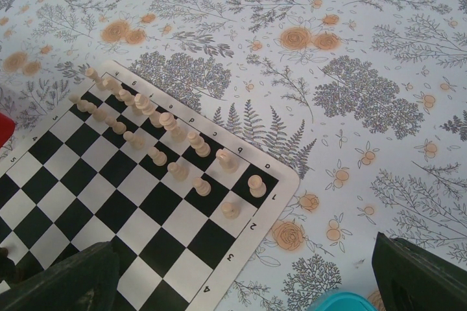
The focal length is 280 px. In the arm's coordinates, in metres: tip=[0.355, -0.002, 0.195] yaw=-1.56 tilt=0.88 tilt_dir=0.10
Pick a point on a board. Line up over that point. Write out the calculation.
Board: pixel (78, 191)
Where the gripper would land: (274, 276)
Error right in the image ≈ -0.229 m
Error up in the image ≈ 0.091 m
Image right, in the arm's axes = (cos(yaw), sin(yaw)) = (cos(-1.56), sin(-1.56)) = (0.011, -1.000)
Image up, in the arm's axes = (-sin(yaw), cos(yaw)) = (1.000, 0.011)
Move = error right × image right + error up × image up = -0.229 × (0.011, -1.000) + 0.091 × (1.000, 0.011) = (0.088, 0.230) m
Goal = tip + move = (0.355, -0.002) + (0.088, 0.230) = (0.443, 0.228) m
Length of the move = √(0.088² + 0.230²) = 0.246 m
Lined up before the move (within 0.02 m)? 0.246 ≥ 0.02, so no
